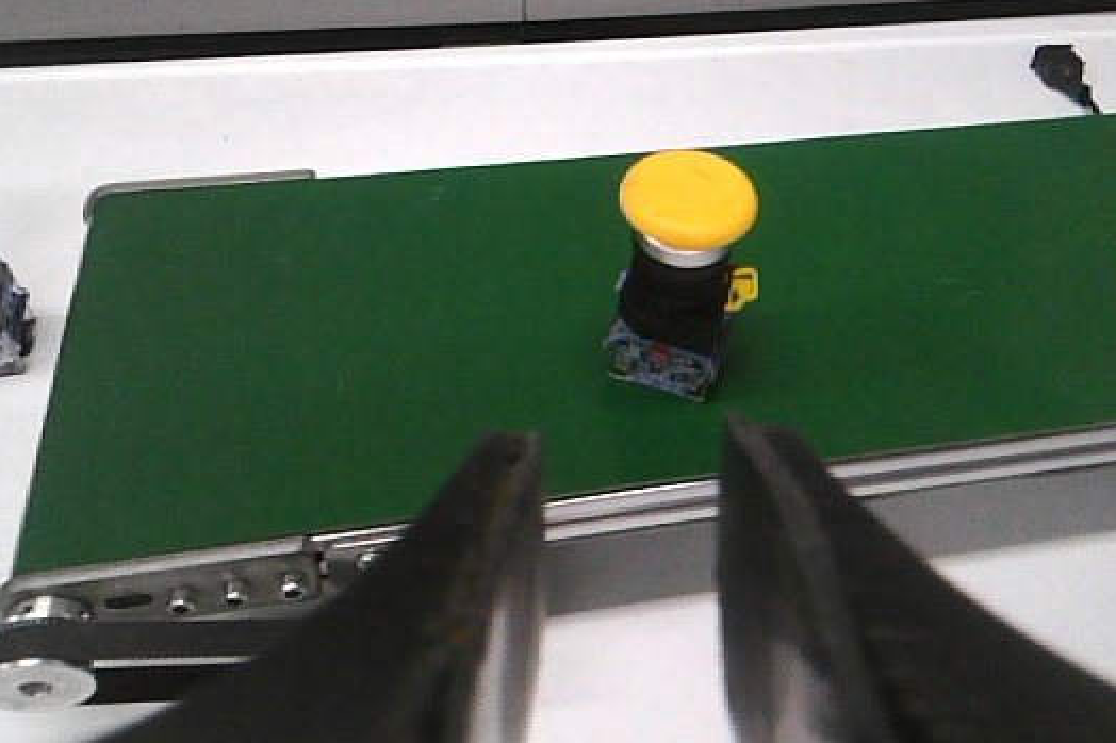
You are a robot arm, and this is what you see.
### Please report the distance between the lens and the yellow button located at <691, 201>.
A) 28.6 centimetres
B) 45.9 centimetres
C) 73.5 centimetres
A) 28.6 centimetres

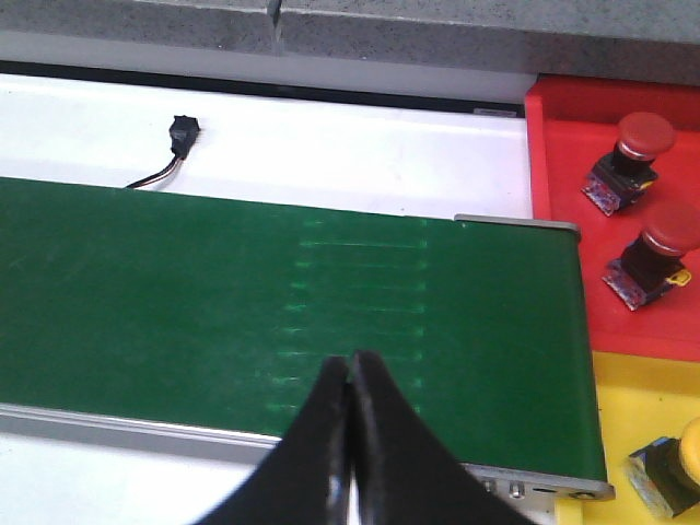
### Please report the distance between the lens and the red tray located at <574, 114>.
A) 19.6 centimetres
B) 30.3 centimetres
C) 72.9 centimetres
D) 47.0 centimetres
D) 47.0 centimetres

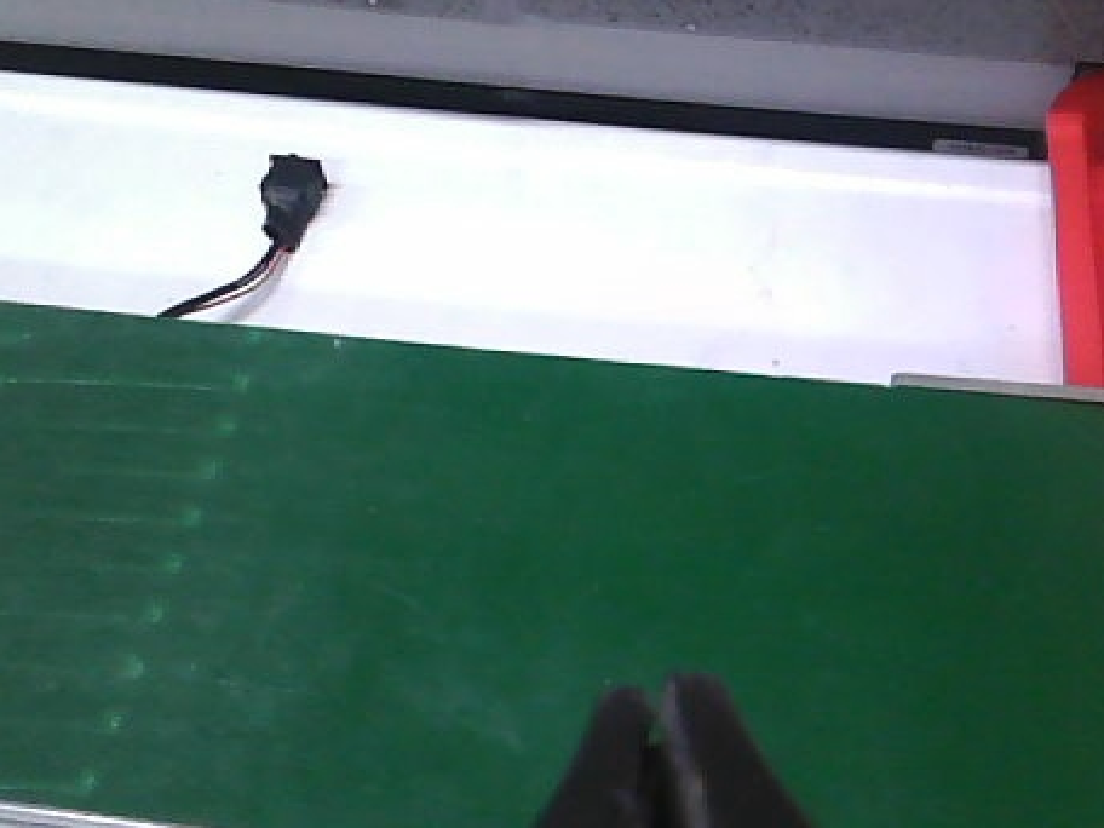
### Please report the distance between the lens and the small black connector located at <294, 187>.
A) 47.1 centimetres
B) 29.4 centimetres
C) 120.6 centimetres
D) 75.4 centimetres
A) 47.1 centimetres

